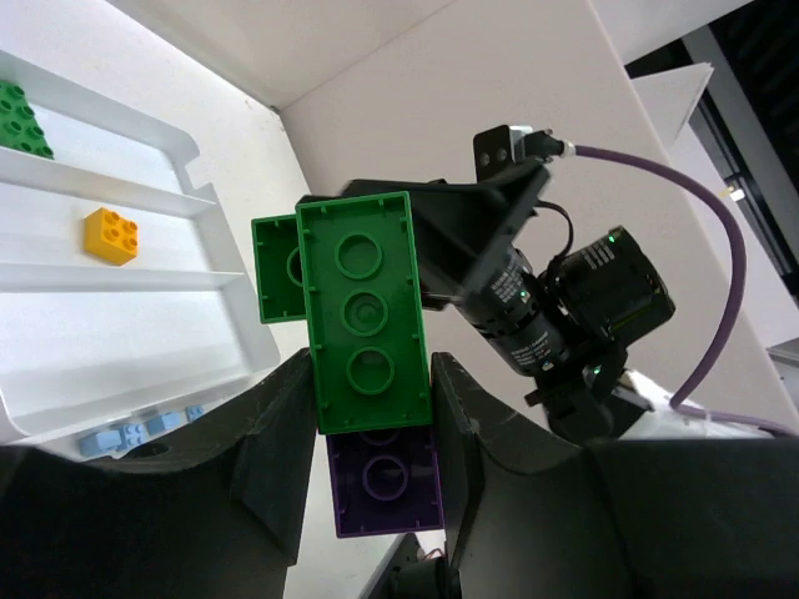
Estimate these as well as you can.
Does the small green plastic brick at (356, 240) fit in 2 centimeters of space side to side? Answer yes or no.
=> No
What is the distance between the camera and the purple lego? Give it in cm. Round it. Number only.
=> 14
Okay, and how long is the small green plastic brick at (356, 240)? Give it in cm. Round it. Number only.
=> 6
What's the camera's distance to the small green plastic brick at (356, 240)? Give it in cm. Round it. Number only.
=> 14
